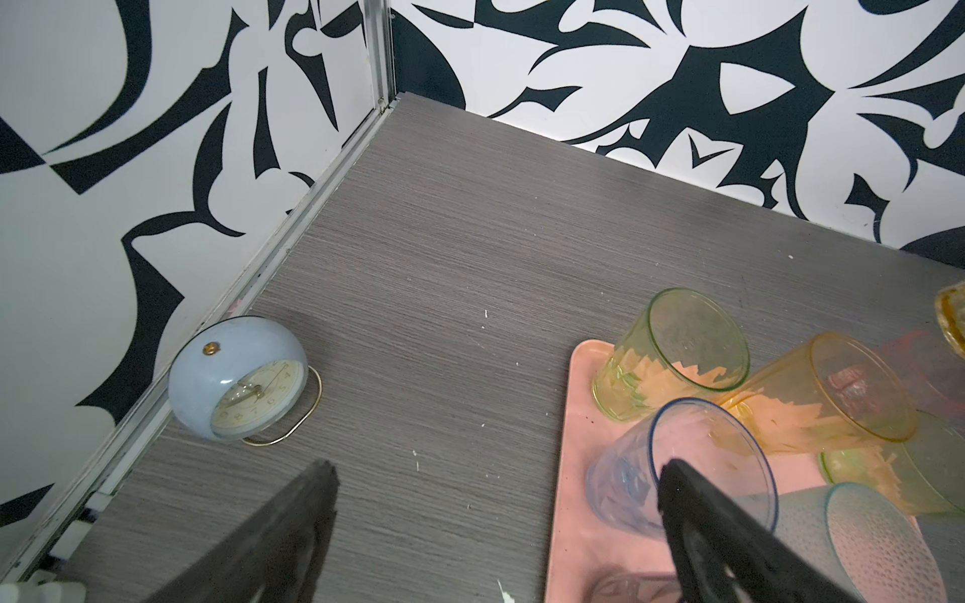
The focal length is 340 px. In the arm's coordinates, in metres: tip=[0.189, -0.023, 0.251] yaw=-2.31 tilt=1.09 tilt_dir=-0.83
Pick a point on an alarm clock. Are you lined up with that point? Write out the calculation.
Alarm clock: pixel (239, 369)
Where the gripper would land, going straight down: (440, 528)
Offset right in the picture ≈ -0.157 m
Offset up in the picture ≈ 0.087 m
Picture right, in the arm's axes = (cos(yaw), sin(yaw)) = (cos(-2.31), sin(-2.31)) = (-0.674, -0.739)
Picture up, in the arm's axes = (-sin(yaw), cos(yaw)) = (0.739, -0.674)
Move = offset right · picture right + offset up · picture up = -0.157 · (-0.674, -0.739) + 0.087 · (0.739, -0.674) = (0.170, 0.057) m
New position = tip + move = (0.189, -0.023) + (0.170, 0.057) = (0.359, 0.034) m
Distance to move = √(0.170² + 0.057²) = 0.179 m
Lined up (within 0.02 m)? 0.179 ≥ 0.02, so no
